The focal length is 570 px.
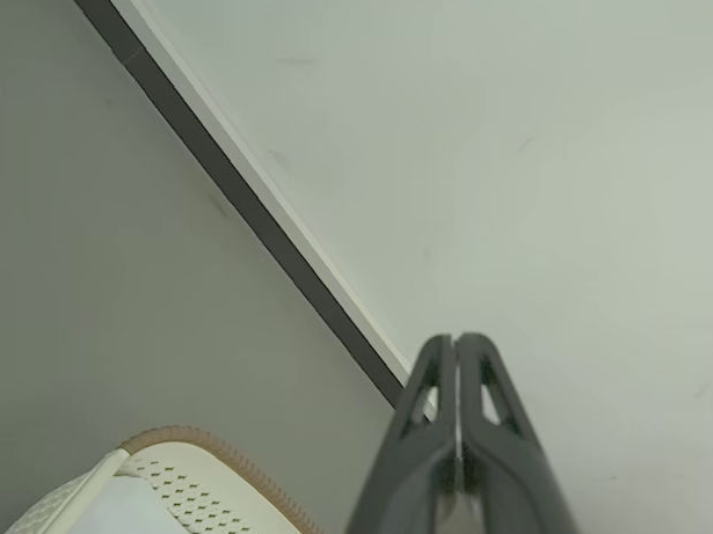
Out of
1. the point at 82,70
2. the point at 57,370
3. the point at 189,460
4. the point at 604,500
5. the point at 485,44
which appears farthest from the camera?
the point at 604,500

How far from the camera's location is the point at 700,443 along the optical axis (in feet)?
2.52

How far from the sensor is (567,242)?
681mm

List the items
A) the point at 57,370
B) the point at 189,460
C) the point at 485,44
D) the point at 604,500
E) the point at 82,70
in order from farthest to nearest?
the point at 604,500, the point at 82,70, the point at 485,44, the point at 57,370, the point at 189,460

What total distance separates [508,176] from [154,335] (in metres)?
0.43

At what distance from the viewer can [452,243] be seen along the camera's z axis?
73.2 cm

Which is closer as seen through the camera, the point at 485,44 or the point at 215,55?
the point at 485,44

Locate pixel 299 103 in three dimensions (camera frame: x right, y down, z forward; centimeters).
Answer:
(-6.4, -19.3, 70.1)

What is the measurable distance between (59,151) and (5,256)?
138mm

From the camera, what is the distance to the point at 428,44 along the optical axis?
620 millimetres

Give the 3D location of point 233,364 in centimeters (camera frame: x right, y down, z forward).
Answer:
(-14.4, 11.7, 69.8)

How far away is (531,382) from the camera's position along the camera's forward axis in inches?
31.70

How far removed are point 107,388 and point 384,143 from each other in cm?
39.8

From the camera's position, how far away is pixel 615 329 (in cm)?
72.0

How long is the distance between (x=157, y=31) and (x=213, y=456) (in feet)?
1.64

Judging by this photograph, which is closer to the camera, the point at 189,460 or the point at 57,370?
the point at 189,460

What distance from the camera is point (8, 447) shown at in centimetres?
47.7

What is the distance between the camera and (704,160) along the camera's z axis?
0.58 m

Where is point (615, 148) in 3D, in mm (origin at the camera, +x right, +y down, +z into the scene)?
(290, -134, 609)

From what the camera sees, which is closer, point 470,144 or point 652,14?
point 652,14

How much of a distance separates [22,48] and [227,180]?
0.25m

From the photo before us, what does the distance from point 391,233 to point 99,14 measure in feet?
1.39

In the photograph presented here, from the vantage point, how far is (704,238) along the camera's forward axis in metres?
0.62
